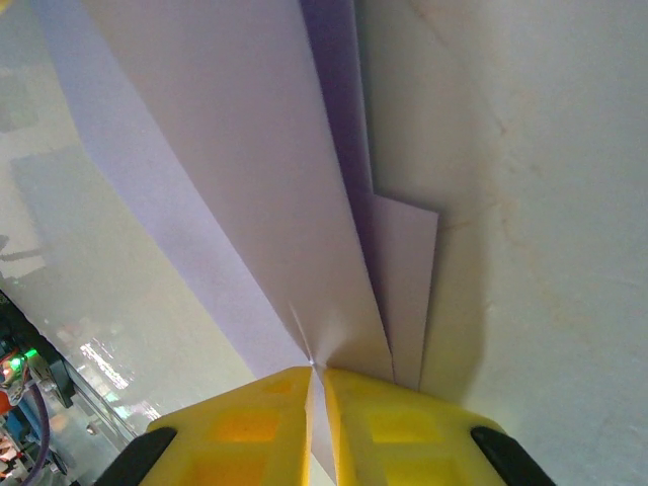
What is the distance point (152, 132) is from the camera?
0.304 feet

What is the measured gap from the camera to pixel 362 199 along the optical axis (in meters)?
0.06

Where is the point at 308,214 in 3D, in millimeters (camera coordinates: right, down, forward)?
(-2, -5, 72)

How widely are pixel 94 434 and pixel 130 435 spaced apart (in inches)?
3.51

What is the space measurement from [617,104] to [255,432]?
0.07 m

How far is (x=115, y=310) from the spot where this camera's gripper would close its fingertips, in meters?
0.12

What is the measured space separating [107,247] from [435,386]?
12.3cm

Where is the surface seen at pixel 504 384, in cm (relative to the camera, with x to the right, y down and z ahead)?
(2.9, 2.3, 6.4)

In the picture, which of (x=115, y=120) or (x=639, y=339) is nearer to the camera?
(x=639, y=339)

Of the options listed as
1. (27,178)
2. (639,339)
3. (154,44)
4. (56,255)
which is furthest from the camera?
(56,255)

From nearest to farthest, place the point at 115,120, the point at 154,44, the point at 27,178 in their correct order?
the point at 154,44, the point at 115,120, the point at 27,178

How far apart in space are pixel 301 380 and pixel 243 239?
3.3 cm

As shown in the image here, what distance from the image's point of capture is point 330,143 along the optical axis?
6.2cm

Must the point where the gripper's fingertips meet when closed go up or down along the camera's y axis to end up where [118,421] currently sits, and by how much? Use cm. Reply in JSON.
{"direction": "down", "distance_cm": 8.8}

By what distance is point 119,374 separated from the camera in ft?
0.69

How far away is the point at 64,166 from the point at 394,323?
0.13m

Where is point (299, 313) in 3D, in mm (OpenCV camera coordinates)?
(-5, 16, 88)

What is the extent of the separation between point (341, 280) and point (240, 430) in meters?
0.03

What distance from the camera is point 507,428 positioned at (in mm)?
67

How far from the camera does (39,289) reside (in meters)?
0.24

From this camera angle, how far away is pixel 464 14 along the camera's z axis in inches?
1.77

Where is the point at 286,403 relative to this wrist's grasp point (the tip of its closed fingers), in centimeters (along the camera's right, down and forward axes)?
(-0.8, -0.5, -2.2)

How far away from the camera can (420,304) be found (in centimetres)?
6.6

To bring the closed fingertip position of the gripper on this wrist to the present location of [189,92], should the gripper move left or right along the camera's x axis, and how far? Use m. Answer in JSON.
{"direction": "left", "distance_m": 0.027}

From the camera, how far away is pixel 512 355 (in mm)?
60

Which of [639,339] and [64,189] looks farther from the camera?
[64,189]

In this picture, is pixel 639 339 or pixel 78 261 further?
pixel 78 261
